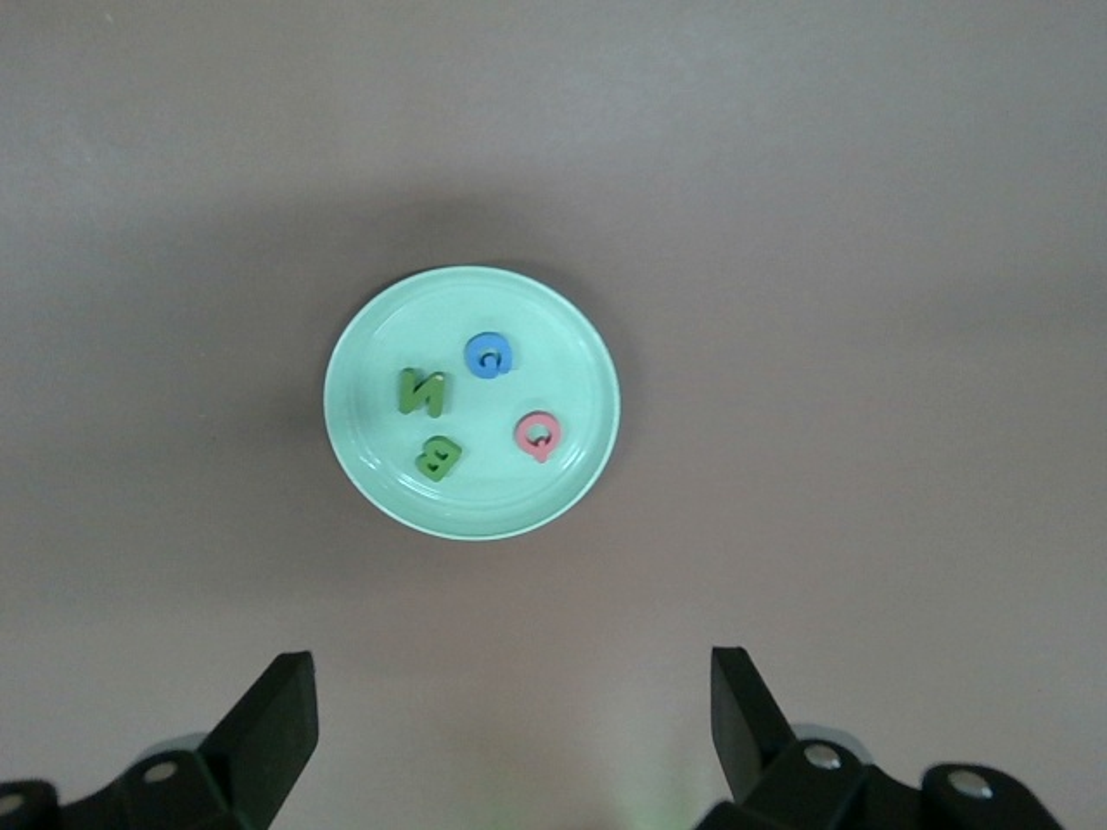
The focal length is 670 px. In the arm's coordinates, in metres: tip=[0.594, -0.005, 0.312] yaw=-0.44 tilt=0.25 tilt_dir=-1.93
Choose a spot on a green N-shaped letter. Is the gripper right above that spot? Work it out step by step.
Green N-shaped letter: pixel (417, 393)
Going straight down, the gripper lands at: (526, 338)
Error right in the image: about -0.076 m
Error up in the image: about -0.037 m
Image right, in the arm's axes = (cos(yaw), sin(yaw)) = (cos(-0.44), sin(-0.44)) = (0.905, -0.426)
Image up, in the arm's axes = (-sin(yaw), cos(yaw)) = (0.426, 0.905)
Move = error right * image right + error up * image up = -0.076 * (0.905, -0.426) + (-0.037) * (0.426, 0.905) = (-0.085, -0.001) m
Goal = tip + move = (0.594, -0.005) + (-0.085, -0.001) = (0.509, -0.006) m
Length of the move = sqrt((-0.085)^2 + (-0.001)^2) = 0.085 m
Lined up (within 0.02 m)? 0.085 >= 0.02, so no
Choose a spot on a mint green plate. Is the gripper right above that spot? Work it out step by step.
Mint green plate: pixel (497, 493)
Going straight down, the gripper lands at: (526, 338)
Error right in the image: about -0.024 m
Error up in the image: about -0.118 m
Image right, in the arm's axes = (cos(yaw), sin(yaw)) = (cos(-0.44), sin(-0.44)) = (0.905, -0.426)
Image up, in the arm's axes = (-sin(yaw), cos(yaw)) = (0.426, 0.905)
Move = error right * image right + error up * image up = -0.024 * (0.905, -0.426) + (-0.118) * (0.426, 0.905) = (-0.072, -0.097) m
Goal = tip + move = (0.594, -0.005) + (-0.072, -0.097) = (0.522, -0.102) m
Length of the move = sqrt((-0.072)^2 + (-0.097)^2) = 0.121 m
Lined up (within 0.02 m)? 0.121 >= 0.02, so no
